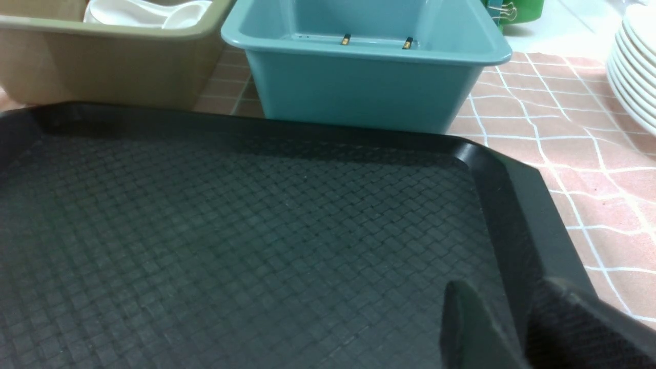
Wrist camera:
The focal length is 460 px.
the tray @ 230,246 vs the surface at 306,103 farther: surface at 306,103
the surface at 315,72 / the tray @ 230,246 distance (centimeters): 15.7
the surface at 459,163 → the surface at 306,103 length (centimeters): 14.3
the surface at 459,163 camera depth (centimeters): 40.0
the surface at 353,310 observed depth (centimeters): 27.4
the surface at 261,286 range from camera (centimeters): 28.5
the surface at 315,72 depth (centimeters): 37.4
